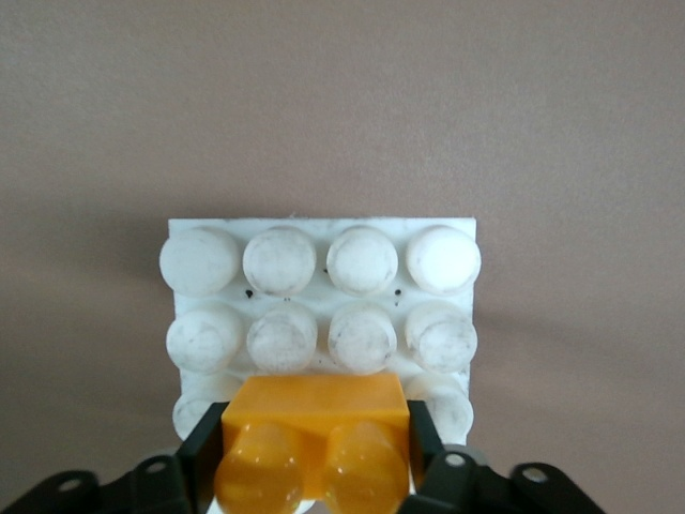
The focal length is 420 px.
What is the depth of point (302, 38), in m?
0.163
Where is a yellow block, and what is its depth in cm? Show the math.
Position in the image: (324, 438)
Edges: (224, 443), (407, 443)
Span in pixels = 407 - 224 = 183 px
Physical span ≈ 6.0 cm
Distance = focal length · physical span / span in pixels = 420 · 6.0 / 183 = 13.8 cm
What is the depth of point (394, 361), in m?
0.174
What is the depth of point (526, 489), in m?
0.098
